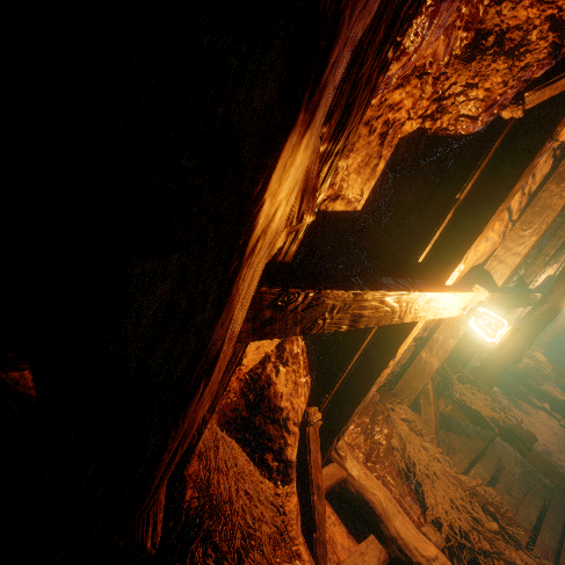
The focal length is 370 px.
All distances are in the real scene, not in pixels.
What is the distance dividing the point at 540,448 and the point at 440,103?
777cm

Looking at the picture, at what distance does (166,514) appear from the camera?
2223 mm

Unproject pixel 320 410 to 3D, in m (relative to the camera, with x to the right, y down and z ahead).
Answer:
(0.35, 1.14, 3.25)

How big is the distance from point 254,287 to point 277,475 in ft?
8.53

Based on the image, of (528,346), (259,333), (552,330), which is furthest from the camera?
(552,330)

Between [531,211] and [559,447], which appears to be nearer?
[531,211]

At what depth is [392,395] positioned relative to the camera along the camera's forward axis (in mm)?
4892

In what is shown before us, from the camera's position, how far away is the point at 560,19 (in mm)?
1699

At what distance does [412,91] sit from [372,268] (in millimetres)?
1391

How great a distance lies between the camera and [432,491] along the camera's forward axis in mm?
3985

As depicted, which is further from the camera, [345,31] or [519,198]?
[519,198]

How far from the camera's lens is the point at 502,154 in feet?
8.39

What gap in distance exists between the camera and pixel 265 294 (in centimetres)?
140

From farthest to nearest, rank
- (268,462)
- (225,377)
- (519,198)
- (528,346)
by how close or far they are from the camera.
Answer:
(528,346)
(519,198)
(268,462)
(225,377)

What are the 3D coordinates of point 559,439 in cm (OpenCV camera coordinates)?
(619, 350, 777)

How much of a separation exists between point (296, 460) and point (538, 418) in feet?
26.0

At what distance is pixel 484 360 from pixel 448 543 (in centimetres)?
359

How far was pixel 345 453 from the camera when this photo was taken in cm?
380

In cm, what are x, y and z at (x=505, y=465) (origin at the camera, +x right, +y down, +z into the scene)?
(376, 310, 593)

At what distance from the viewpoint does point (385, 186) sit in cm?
245

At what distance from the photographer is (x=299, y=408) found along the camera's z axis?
305 centimetres

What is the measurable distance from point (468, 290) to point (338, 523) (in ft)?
8.57

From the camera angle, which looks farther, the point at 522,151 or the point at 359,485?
the point at 359,485
